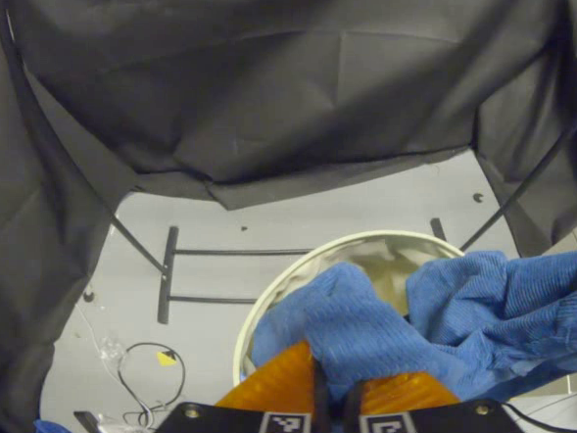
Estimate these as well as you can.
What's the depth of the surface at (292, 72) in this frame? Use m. 0.350 m
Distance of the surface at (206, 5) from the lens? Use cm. 26.1 cm
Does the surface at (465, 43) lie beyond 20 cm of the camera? Yep
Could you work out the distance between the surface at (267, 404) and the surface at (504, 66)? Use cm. 51.1 cm
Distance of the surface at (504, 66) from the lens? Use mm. 327 mm
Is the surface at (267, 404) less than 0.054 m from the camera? Nope
